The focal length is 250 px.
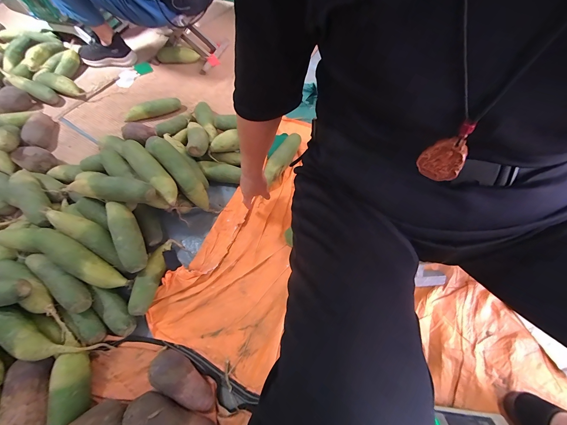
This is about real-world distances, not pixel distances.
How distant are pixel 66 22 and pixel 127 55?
1.015 ft

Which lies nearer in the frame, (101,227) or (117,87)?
(101,227)

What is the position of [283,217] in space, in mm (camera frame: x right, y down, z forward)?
(-1, 15, 705)

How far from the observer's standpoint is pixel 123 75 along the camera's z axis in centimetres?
104.0

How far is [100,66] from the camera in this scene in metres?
1.071

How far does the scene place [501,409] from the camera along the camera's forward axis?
494 mm

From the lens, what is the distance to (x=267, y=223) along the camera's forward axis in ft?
2.288

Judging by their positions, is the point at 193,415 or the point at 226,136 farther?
the point at 226,136

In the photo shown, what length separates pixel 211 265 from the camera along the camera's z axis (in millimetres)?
641

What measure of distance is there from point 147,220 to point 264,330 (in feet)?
1.368

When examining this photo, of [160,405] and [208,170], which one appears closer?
[160,405]

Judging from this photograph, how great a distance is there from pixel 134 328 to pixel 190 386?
18.8cm

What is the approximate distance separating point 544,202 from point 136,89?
48.86 inches

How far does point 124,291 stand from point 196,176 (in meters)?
0.329

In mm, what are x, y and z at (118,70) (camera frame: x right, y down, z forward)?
(-690, -593, 1053)

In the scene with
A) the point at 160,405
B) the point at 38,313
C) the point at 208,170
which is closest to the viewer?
the point at 160,405

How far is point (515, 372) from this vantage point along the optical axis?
524 millimetres

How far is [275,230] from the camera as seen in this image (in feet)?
2.253

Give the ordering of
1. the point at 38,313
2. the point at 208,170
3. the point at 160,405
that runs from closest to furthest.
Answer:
the point at 160,405, the point at 38,313, the point at 208,170

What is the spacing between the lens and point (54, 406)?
0.457m

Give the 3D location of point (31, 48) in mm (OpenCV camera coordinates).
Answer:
(-1029, -665, 1025)

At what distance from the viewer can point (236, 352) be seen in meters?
0.552

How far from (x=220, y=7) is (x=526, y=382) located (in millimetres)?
1787
